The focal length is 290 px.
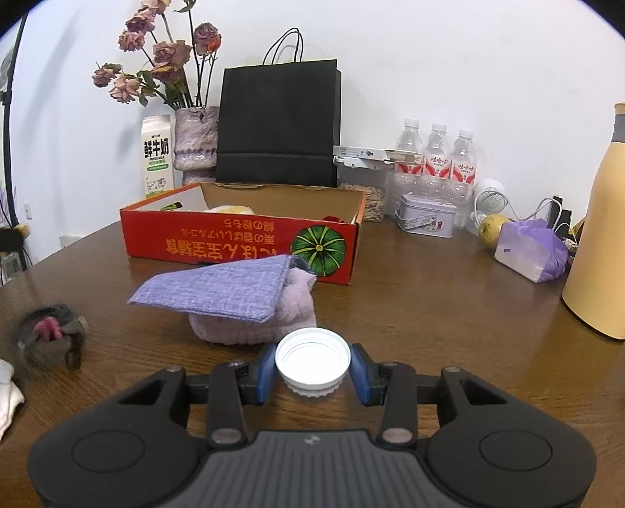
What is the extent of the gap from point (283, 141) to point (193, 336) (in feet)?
1.476

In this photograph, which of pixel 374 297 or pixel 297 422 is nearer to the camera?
pixel 297 422

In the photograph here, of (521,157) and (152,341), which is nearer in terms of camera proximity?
(152,341)

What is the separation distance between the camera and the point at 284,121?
515 millimetres

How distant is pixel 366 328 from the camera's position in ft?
0.839

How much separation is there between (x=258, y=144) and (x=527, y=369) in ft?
1.936

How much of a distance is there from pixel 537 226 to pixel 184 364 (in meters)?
0.534

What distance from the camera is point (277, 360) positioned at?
0.130 meters

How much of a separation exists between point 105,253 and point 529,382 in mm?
579

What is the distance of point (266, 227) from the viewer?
309 mm

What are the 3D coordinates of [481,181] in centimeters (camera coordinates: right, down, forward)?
(37.4, -22.2, 54.0)

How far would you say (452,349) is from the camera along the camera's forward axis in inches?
9.07

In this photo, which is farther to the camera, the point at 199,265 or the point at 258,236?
the point at 199,265

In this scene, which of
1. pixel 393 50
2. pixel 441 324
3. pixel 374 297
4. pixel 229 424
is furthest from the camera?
pixel 393 50

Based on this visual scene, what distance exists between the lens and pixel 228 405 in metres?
0.070

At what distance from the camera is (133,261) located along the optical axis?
361mm

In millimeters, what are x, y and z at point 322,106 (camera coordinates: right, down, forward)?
(16, -336, 482)

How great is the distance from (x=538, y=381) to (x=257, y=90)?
653 millimetres

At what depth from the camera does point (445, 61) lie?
0.469 meters

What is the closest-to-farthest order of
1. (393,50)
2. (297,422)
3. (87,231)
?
(297,422), (393,50), (87,231)

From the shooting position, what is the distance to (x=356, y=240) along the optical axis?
29.9cm

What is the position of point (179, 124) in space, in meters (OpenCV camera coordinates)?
(-0.306, -0.359, 0.539)

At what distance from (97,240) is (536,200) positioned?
996 mm
